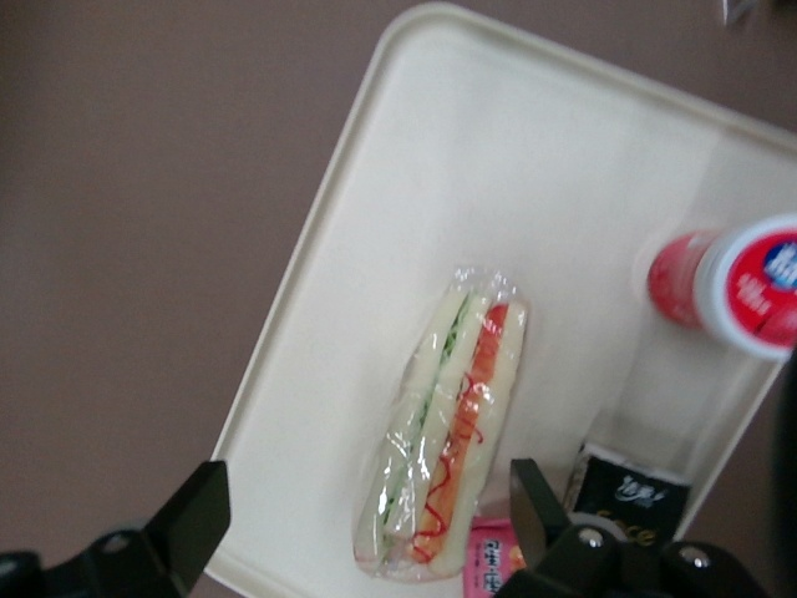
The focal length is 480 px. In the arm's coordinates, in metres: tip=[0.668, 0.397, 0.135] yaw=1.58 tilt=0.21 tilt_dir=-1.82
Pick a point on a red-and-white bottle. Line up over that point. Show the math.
Red-and-white bottle: pixel (734, 280)
Going straight down, the gripper lands at: (420, 393)
Gap right in the image ≈ 0.128 m
Gap up in the image ≈ 0.055 m
Image right, in the arm's axes = (cos(yaw), sin(yaw)) = (cos(1.58), sin(1.58)) = (-0.009, 1.000)
Image up, in the arm's axes = (-sin(yaw), cos(yaw)) = (-1.000, -0.009)
Move = gap right · image right + gap up · image up = 0.128 · (-0.009, 1.000) + 0.055 · (-1.000, -0.009) = (-0.056, 0.128) m
New position = tip + move = (0.668, 0.397) + (-0.056, 0.128) = (0.612, 0.525) m
Distance to move = √((-0.056)² + 0.128²) = 0.140 m
Lined up already (within 0.02 m)? 0.140 ≥ 0.02, so no
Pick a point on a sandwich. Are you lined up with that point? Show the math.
Sandwich: pixel (442, 430)
Going straight down, the gripper lands at: (420, 393)
Gap right in the image ≈ 0.013 m
Gap up in the image ≈ -0.015 m
Image right, in the arm's axes = (cos(yaw), sin(yaw)) = (cos(1.58), sin(1.58)) = (-0.009, 1.000)
Image up, in the arm's axes = (-sin(yaw), cos(yaw)) = (-1.000, -0.009)
Move = gap right · image right + gap up · image up = 0.013 · (-0.009, 1.000) + (-0.015) · (-1.000, -0.009) = (0.015, 0.013) m
New position = tip + move = (0.668, 0.397) + (0.015, 0.013) = (0.683, 0.410) m
Distance to move = √(0.015² + 0.013²) = 0.01985 m
Lined up (within 0.02 m)? 0.01985 < 0.02, so yes
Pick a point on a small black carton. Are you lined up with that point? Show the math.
Small black carton: pixel (629, 496)
Going straight down, the gripper lands at: (420, 393)
Gap right in the image ≈ 0.104 m
Gap up in the image ≈ -0.060 m
Image right, in the arm's axes = (cos(yaw), sin(yaw)) = (cos(1.58), sin(1.58)) = (-0.009, 1.000)
Image up, in the arm's axes = (-sin(yaw), cos(yaw)) = (-1.000, -0.009)
Move = gap right · image right + gap up · image up = 0.104 · (-0.009, 1.000) + (-0.060) · (-1.000, -0.009) = (0.059, 0.105) m
New position = tip + move = (0.668, 0.397) + (0.059, 0.105) = (0.727, 0.502) m
Distance to move = √(0.059² + 0.105²) = 0.120 m
Lined up (within 0.02 m)? 0.120 ≥ 0.02, so no
